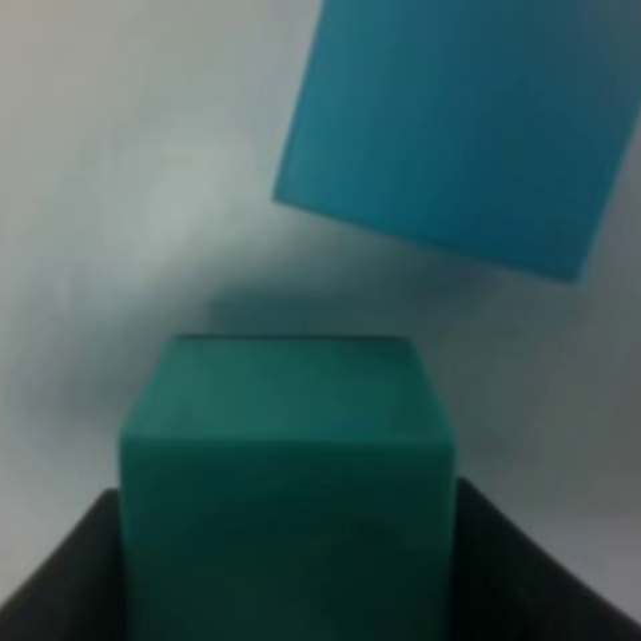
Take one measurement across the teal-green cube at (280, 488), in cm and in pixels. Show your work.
True size: about 4.6 cm
Opposite edges: (120, 488), (456, 488)
Apparent size = 456 - 120 = 336 px
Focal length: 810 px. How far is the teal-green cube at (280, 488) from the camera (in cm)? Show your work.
Distance from the camera = focal length * true size / apparent size = 810 * 4.6 / 336 = 11.1 cm
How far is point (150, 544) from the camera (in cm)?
11.1
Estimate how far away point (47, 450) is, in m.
0.163
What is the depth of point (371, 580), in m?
0.111
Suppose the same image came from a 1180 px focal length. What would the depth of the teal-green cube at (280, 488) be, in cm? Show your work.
Distance from the camera = focal length * true size / apparent size = 1180 * 4.6 / 336 = 16.2 cm
